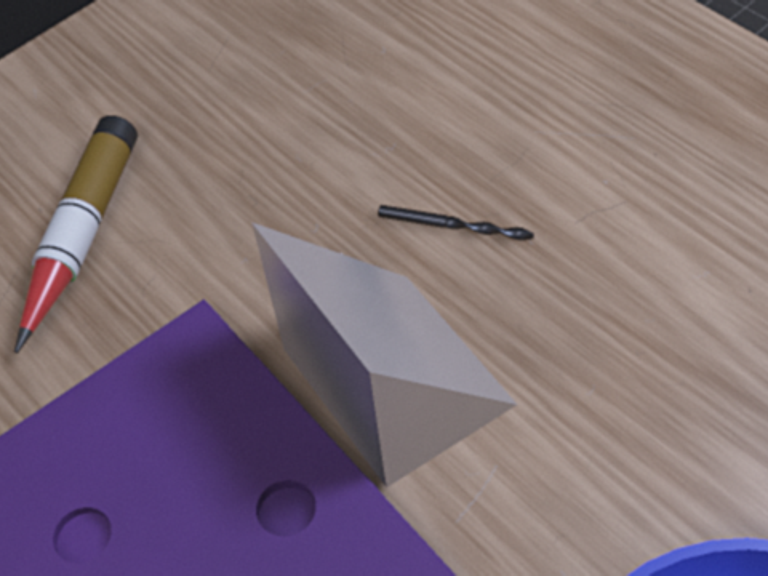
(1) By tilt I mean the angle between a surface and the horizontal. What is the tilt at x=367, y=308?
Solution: about 54 degrees
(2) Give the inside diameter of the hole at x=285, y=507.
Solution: about 0.7 inches
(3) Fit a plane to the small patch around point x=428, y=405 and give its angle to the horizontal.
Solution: about 90 degrees
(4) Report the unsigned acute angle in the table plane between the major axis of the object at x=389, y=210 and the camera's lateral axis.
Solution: about 15 degrees
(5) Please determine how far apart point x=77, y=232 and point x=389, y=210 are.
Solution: about 4.2 inches
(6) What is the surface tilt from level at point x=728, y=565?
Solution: about 67 degrees
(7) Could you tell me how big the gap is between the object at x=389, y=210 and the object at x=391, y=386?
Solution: about 0.9 inches
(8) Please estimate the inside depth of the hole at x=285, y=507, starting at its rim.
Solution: about 0.2 inches
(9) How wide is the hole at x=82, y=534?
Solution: about 0.7 inches
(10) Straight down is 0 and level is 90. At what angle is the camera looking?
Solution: about 36 degrees
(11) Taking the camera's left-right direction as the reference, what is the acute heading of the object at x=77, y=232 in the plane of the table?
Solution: about 78 degrees
